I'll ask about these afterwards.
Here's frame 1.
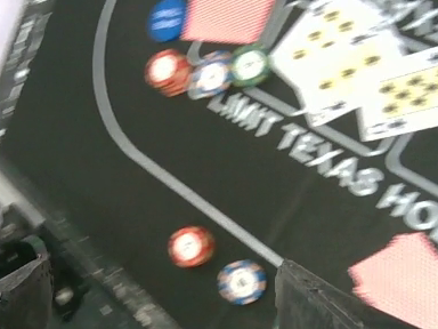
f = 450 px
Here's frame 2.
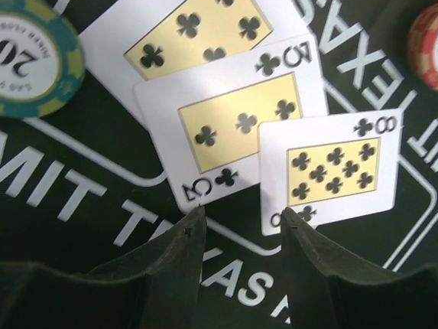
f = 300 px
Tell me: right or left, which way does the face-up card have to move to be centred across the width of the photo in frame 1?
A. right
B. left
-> B.
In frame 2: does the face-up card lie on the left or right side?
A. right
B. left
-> A.
